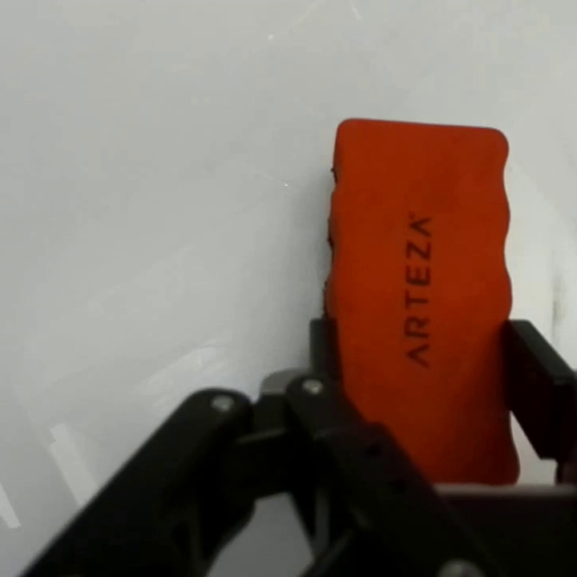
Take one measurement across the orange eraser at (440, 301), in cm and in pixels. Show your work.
Actual size ≈ 5.3 cm
Edge pixels: (325, 305), (511, 299)
Size in the image = √((511 - 325)² + (305 - 299)²) = 186 px
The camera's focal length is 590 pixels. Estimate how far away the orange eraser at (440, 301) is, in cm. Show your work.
Depth = focal length · actual size / size in the image = 590 · 5.3 / 186 = 16.8 cm
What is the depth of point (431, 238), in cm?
16.9
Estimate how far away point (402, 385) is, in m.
0.16
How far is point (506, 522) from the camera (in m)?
0.09
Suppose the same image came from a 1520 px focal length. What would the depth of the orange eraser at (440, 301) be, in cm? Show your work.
Depth = focal length · actual size / size in the image = 1520 · 5.3 / 186 = 43.3 cm
